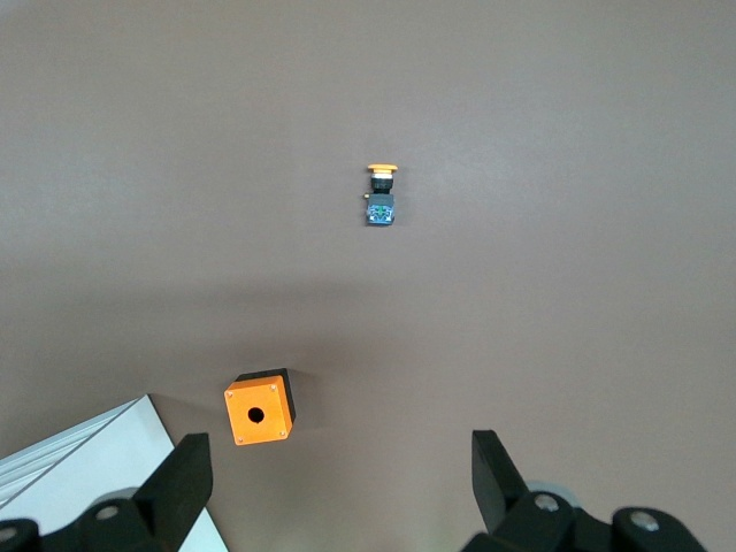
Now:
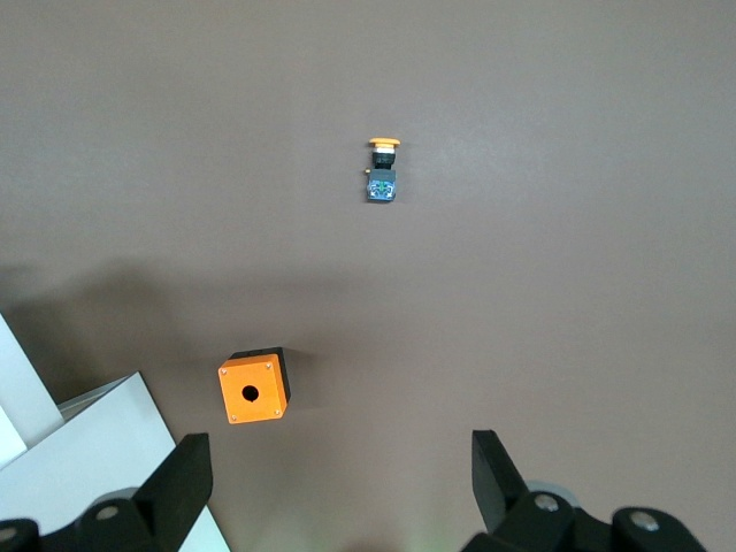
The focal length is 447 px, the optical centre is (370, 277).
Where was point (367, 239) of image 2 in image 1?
[367, 262]
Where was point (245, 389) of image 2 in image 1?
[251, 411]
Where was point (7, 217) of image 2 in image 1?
[21, 247]
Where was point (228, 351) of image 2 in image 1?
[234, 372]
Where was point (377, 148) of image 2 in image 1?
[376, 174]
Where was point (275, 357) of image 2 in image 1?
[279, 378]
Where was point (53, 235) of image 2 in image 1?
[64, 263]
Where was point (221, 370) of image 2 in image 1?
[227, 393]
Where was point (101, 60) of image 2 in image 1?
[110, 96]
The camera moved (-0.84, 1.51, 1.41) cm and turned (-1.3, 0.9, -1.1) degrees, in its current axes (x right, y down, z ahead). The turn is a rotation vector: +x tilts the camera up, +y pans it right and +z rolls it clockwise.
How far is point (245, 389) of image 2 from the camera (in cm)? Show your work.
Match in image 1: (251, 411)
Lens distortion: small
Corrected for the turn = (251, 411) rotated by (1.3, -0.9, 1.1) degrees = (242, 398)
Disparity in y = 398 - 389 = 9 px, too small to triangulate
Depth by eye ~ 57.4 cm
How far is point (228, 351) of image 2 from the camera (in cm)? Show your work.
Match in image 1: (234, 372)
Lens distortion: small
Corrected for the turn = (234, 372) rotated by (1.3, -0.9, 1.1) degrees = (225, 359)
Disparity in y = 359 - 351 = 8 px, too small to triangulate
Depth by eye ~ 62.6 cm
